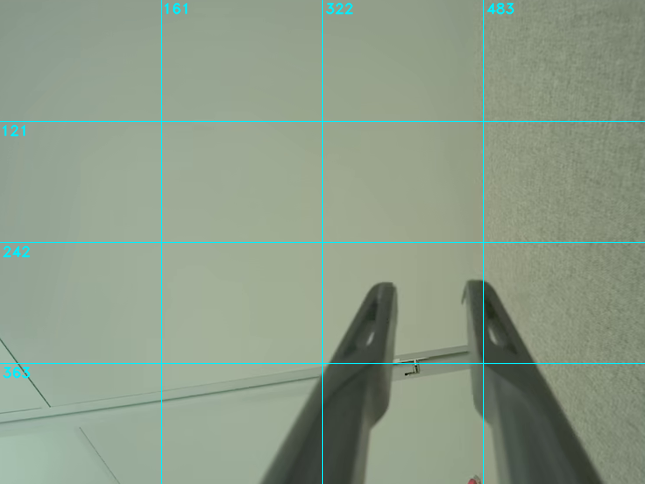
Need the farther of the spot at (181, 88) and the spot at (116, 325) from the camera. the spot at (116, 325)
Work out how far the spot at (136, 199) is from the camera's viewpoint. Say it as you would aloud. seventy-four centimetres
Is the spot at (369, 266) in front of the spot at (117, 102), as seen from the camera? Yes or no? no
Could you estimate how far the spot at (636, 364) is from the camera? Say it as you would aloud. fourteen centimetres
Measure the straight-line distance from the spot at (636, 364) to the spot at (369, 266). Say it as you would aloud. sixty-four centimetres
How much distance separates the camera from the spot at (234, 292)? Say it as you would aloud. seventy-nine centimetres
